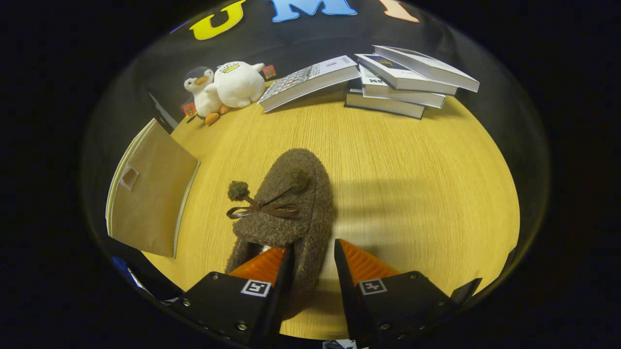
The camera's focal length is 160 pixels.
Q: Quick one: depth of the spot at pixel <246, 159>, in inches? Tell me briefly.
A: The spot at pixel <246, 159> sits about 11.4 inches away.
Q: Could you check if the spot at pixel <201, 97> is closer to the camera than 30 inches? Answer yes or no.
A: yes
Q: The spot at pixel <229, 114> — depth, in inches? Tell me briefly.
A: Close to 16.3 inches.
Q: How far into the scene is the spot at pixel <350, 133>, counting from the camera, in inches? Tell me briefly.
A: About 10.5 inches from the camera.
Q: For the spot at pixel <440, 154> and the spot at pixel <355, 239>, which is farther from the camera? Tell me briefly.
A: It's the spot at pixel <440, 154>.
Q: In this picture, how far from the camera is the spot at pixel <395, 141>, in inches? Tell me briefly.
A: Roughly 9.4 inches from the viewpoint.
